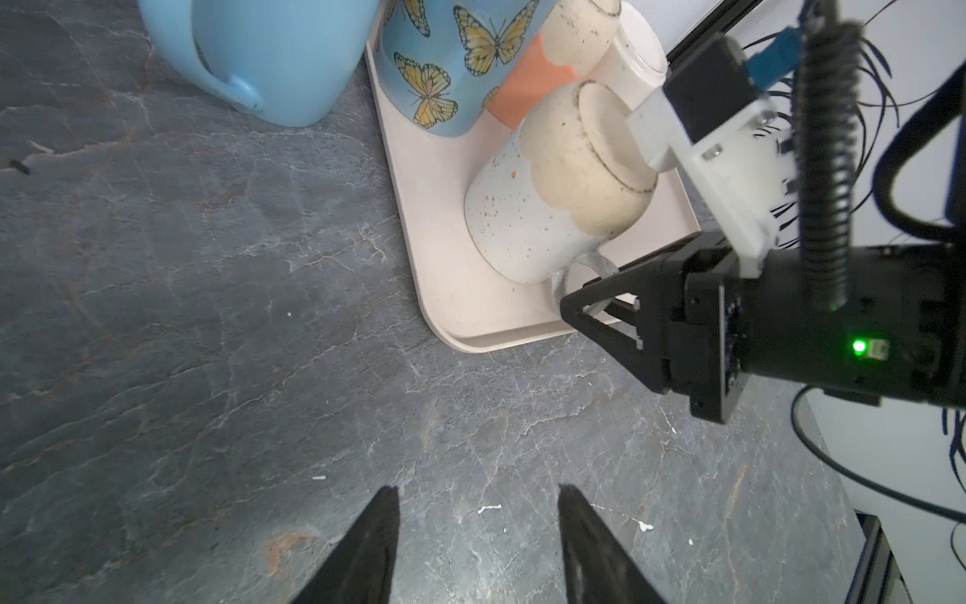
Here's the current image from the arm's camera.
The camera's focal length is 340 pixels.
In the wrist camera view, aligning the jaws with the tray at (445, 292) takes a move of 0.7 inches left and 0.1 inches up.
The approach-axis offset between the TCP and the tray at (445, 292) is 5.1 inches.
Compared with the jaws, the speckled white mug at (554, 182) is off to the right.
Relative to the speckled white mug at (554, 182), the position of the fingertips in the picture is lower.
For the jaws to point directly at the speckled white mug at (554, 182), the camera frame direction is up.
